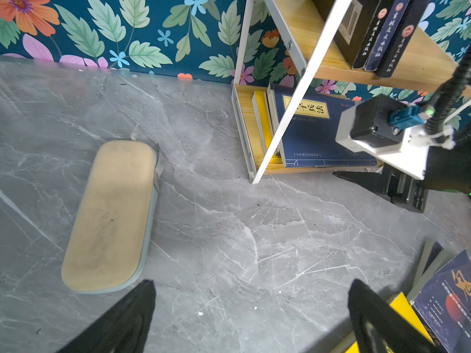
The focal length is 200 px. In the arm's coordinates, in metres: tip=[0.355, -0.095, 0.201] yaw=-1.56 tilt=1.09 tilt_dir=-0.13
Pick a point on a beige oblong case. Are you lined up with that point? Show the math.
Beige oblong case: at (108, 245)
Going straight down, the gripper lands at: (210, 312)
Error right in the picture ≈ -0.117 m
Error up in the picture ≈ 0.054 m
Picture right, in the arm's axes = (cos(yaw), sin(yaw)) = (cos(-1.56), sin(-1.56)) = (0.011, -1.000)
Picture up, in the arm's axes = (-sin(yaw), cos(yaw)) = (1.000, 0.011)
Move = error right * picture right + error up * picture up = -0.117 * (0.011, -1.000) + 0.054 * (1.000, 0.011) = (0.053, 0.118) m
New position = tip + move = (0.355, -0.095) + (0.053, 0.118) = (0.408, 0.023) m
Distance to move = sqrt(0.053^2 + 0.118^2) = 0.129 m
Lined up (within 0.02 m)? 0.129 >= 0.02, so no
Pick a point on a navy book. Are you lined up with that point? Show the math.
Navy book: at (469, 322)
Going straight down, the gripper lands at: (210, 312)
Error right in the picture ≈ 0.402 m
Error up in the picture ≈ -0.013 m
Picture right, in the arm's axes = (cos(yaw), sin(yaw)) = (cos(-1.56), sin(-1.56)) = (0.011, -1.000)
Picture up, in the arm's axes = (-sin(yaw), cos(yaw)) = (1.000, 0.011)
Move = error right * picture right + error up * picture up = 0.402 * (0.011, -1.000) + (-0.013) * (1.000, 0.011) = (-0.009, -0.402) m
New position = tip + move = (0.355, -0.095) + (-0.009, -0.402) = (0.346, -0.497) m
Distance to move = sqrt((-0.009)^2 + (-0.402)^2) = 0.402 m
Lined up (within 0.02 m)? 0.402 >= 0.02, so no
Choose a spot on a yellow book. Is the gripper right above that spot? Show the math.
Yellow book: at (406, 308)
Going straight down, the gripper lands at: (210, 312)
Error right in the picture ≈ 0.291 m
Error up in the picture ≈ 0.004 m
Picture right, in the arm's axes = (cos(yaw), sin(yaw)) = (cos(-1.56), sin(-1.56)) = (0.011, -1.000)
Picture up, in the arm's axes = (-sin(yaw), cos(yaw)) = (1.000, 0.011)
Move = error right * picture right + error up * picture up = 0.291 * (0.011, -1.000) + 0.004 * (1.000, 0.011) = (0.007, -0.291) m
New position = tip + move = (0.355, -0.095) + (0.007, -0.291) = (0.362, -0.386) m
Distance to move = sqrt(0.007^2 + (-0.291)^2) = 0.291 m
Lined up (within 0.02 m)? 0.291 >= 0.02, so no
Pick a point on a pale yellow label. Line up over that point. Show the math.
Pale yellow label: at (310, 108)
Going straight down, the gripper lands at: (210, 312)
Error right in the picture ≈ 0.131 m
Error up in the picture ≈ 0.278 m
Picture right, in the arm's axes = (cos(yaw), sin(yaw)) = (cos(-1.56), sin(-1.56)) = (0.011, -1.000)
Picture up, in the arm's axes = (-sin(yaw), cos(yaw)) = (1.000, 0.011)
Move = error right * picture right + error up * picture up = 0.131 * (0.011, -1.000) + 0.278 * (1.000, 0.011) = (0.279, -0.128) m
New position = tip + move = (0.355, -0.095) + (0.279, -0.128) = (0.634, -0.223) m
Distance to move = sqrt(0.279^2 + (-0.128)^2) = 0.307 m
Lined up already (within 0.02 m)? 0.307 >= 0.02, so no
